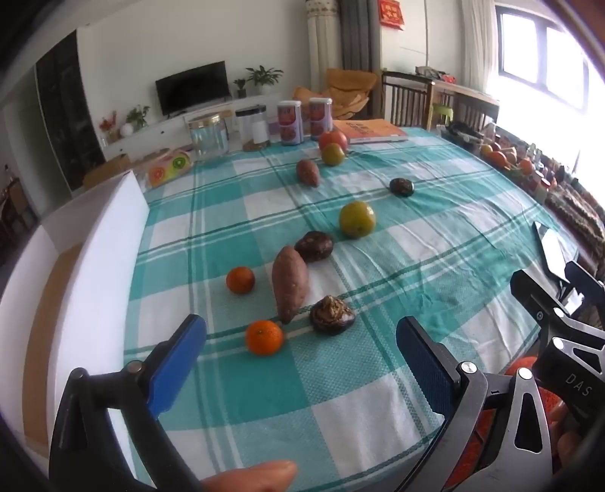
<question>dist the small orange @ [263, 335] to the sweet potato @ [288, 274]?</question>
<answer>7 cm</answer>
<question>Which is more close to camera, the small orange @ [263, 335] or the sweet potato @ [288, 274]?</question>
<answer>the small orange</answer>
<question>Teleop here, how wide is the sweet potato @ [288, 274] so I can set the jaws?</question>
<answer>4 cm</answer>
